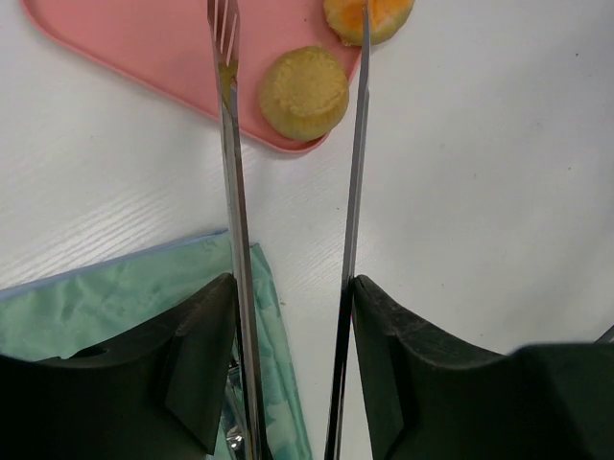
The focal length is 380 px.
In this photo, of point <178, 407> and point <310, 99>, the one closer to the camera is point <178, 407>.
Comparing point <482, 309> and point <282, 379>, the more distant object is point <482, 309>.
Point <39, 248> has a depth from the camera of 10 inches.
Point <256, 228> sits 11 inches from the camera.
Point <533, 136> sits 14 inches from the camera.
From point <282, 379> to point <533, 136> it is 13 inches.
